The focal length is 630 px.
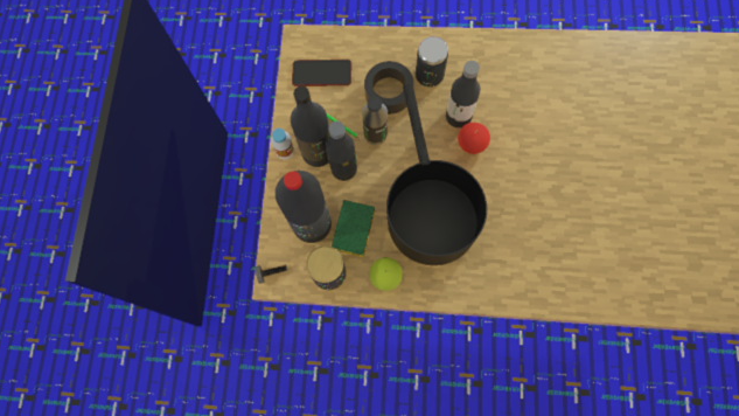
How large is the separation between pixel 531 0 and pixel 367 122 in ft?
4.492

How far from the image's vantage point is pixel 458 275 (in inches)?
53.53

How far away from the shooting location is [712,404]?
2.002 m

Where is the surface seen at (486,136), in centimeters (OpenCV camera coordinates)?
(25.1, -15.5, 138.2)

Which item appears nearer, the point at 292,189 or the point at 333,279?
the point at 292,189

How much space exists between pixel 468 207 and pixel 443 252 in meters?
0.116

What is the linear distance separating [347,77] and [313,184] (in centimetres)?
42.5

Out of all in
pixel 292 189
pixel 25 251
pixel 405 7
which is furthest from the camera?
pixel 405 7

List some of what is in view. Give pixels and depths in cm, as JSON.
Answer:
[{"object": "bottle", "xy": [341, 152], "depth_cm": 127.2}, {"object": "pot", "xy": [433, 203], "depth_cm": 139.9}]

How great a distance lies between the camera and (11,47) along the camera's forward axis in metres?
2.411

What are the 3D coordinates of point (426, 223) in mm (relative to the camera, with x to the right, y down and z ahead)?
(123, 34, 1387)

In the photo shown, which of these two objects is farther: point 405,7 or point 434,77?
point 405,7

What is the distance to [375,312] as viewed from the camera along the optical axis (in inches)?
82.53

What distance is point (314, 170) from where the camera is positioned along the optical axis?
1.432 meters

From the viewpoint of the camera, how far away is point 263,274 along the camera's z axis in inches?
52.88

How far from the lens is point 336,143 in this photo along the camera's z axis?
1.242 meters

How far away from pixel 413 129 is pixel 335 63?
1.001ft

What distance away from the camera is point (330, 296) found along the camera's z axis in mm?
1353
